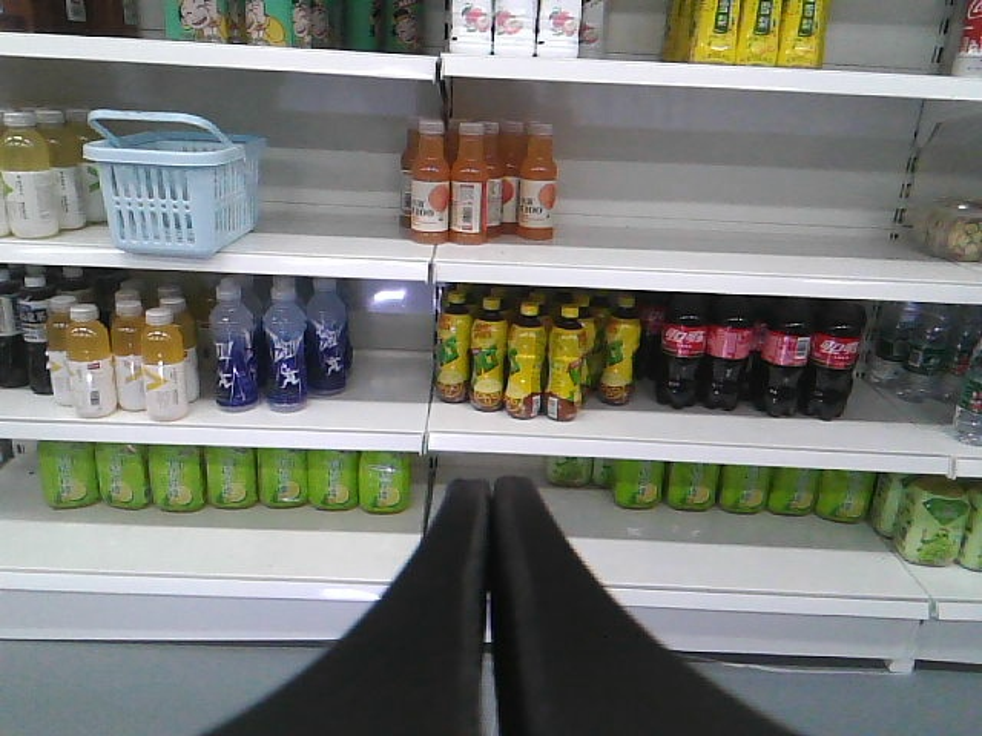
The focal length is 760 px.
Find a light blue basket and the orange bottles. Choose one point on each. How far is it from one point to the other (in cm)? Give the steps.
Light blue basket: at (163, 207), depth ≈ 108.4 cm
Orange bottles: at (468, 181), depth ≈ 123.5 cm
Gap in the image plane ≈ 43.4 cm
Depth gap = 123.5 - 108.4 = 15.1 cm
Total distance = √(gap in the image plane² + depth gap²) = √(43.4² + 15.1²) = 46.0 cm
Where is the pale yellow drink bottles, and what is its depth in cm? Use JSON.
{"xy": [32, 169], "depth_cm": 113.3}
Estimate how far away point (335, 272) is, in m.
1.164
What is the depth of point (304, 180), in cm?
146.1
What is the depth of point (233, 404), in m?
1.303
